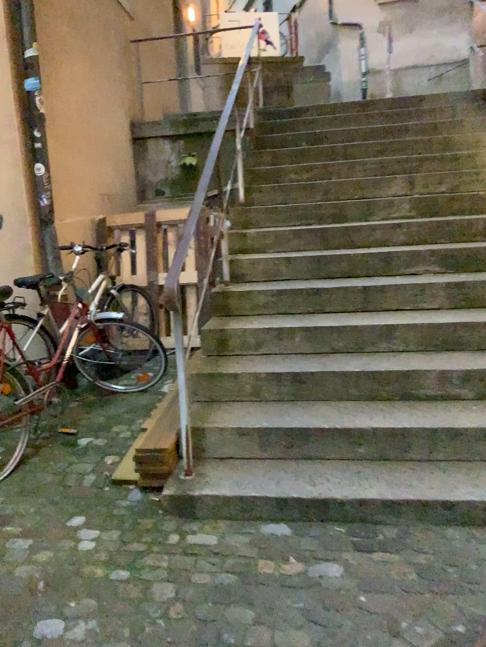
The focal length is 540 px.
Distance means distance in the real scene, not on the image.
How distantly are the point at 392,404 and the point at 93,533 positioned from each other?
1.46m

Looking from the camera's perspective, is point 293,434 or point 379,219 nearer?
point 293,434

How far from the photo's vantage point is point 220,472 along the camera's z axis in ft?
7.94

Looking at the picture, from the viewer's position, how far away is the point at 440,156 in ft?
15.2

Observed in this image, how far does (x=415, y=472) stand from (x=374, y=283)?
1.37 metres

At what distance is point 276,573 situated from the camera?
6.28ft

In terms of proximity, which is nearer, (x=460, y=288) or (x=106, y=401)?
(x=460, y=288)

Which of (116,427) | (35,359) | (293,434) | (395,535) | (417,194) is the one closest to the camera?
(395,535)

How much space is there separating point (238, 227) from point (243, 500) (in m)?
2.42

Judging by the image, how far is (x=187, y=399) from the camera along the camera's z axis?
279cm

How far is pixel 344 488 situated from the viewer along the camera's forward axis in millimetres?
2246

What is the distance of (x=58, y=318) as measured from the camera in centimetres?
373

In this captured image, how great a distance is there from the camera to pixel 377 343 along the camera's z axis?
2.91 m

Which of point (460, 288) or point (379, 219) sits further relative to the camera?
point (379, 219)

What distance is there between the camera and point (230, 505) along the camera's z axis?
2.27 meters

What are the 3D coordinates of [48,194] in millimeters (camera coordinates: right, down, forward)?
(-1354, -852, 3750)

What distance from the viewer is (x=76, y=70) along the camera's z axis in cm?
424

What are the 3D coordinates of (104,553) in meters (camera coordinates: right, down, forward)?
(-0.53, 0.92, 2.07)

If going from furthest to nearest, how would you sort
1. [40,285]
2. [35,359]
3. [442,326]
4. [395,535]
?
[40,285], [35,359], [442,326], [395,535]

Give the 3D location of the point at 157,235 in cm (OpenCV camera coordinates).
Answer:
(-74, -71, 466)

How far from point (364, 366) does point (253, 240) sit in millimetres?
1568

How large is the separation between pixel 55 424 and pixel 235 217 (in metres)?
2.11

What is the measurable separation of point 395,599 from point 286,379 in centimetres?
124
